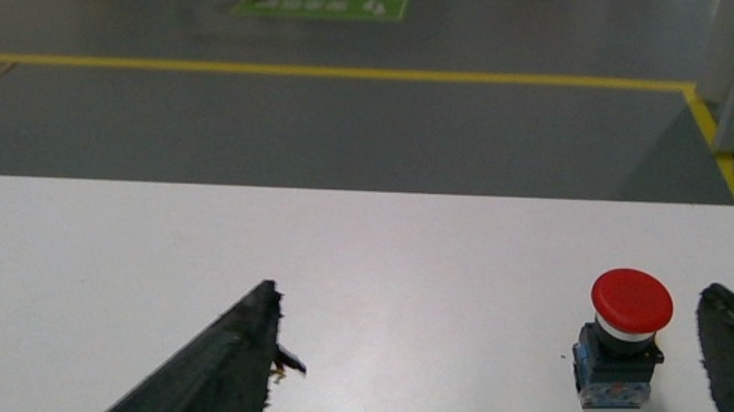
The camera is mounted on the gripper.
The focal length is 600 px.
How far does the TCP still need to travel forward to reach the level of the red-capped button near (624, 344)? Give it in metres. 0.125 m
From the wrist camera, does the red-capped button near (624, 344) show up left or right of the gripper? right
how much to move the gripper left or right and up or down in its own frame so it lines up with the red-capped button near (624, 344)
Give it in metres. 0.083 m right; 0.143 m down
